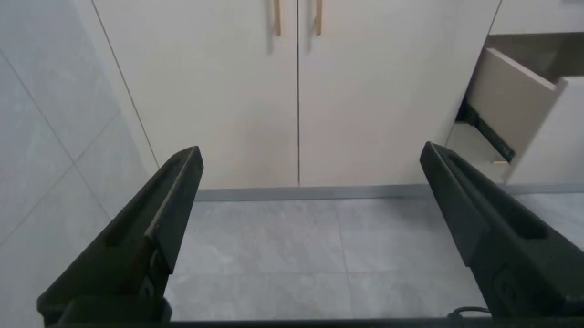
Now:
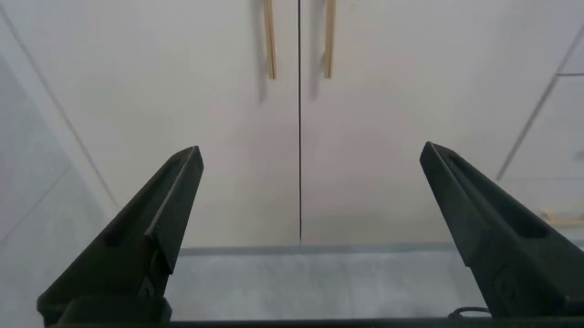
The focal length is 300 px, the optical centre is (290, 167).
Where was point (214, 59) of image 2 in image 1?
[236, 20]
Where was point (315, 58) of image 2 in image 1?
[309, 20]
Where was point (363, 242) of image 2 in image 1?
[350, 184]
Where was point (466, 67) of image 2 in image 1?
[420, 28]
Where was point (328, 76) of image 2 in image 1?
[319, 34]
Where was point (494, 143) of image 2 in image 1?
[447, 91]
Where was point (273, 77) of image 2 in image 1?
[278, 34]
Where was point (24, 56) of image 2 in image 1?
[97, 17]
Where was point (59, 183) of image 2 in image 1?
[113, 120]
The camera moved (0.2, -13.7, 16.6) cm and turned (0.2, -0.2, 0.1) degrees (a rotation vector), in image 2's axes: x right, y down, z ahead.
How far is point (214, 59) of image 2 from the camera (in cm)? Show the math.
Same point in image 1: (236, 20)
Lens distortion: small
With the camera's turn undone = (236, 20) rotated by (-0.2, 0.2, -0.1) degrees = (237, 21)
Shift in y = 21 - 59 = -38 px
Pixels from centre = 21 - 167 = -146 px
Depth = (focal length * move down - pixels from centre * move ahead) / shift = (300 * (-13.7) - (-146) * 16.6) / (-38) = (-4110 - (-2423.6)) / (-38) = -1686.4 / (-38) = 44.4 cm
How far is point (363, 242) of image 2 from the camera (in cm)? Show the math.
Same point in image 1: (350, 184)
Lens distortion: small
With the camera's turn undone = (350, 184) rotated by (-0.2, 0.2, -0.1) degrees = (351, 185)
Shift in y = 185 - 242 = -57 px
Pixels from centre = 185 - 167 = 18 px
Depth = (focal length * move down - pixels from centre * move ahead) / shift = (300 * (-13.7) - 18 * 16.6) / (-57) = (-4110 - 298.8) / (-57) = -4408.8 / (-57) = 77.3 cm
